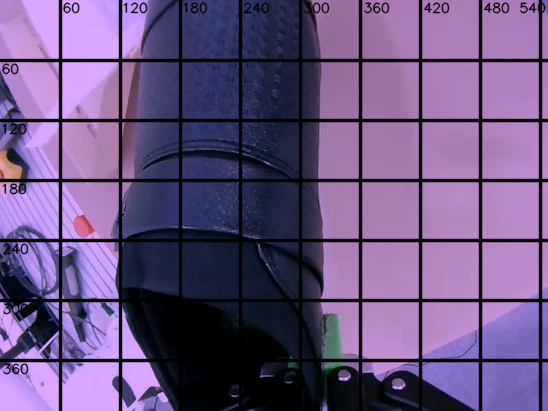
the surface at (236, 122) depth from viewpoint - 10cm
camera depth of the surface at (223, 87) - 10cm
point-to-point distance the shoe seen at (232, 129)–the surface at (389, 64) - 25cm
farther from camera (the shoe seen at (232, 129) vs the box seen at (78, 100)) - The box
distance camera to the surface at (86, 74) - 25cm
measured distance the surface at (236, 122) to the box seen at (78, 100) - 23cm
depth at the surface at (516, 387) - 125cm
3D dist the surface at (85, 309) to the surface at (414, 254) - 73cm
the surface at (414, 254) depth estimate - 34cm
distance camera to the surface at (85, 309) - 73cm
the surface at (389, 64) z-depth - 30cm
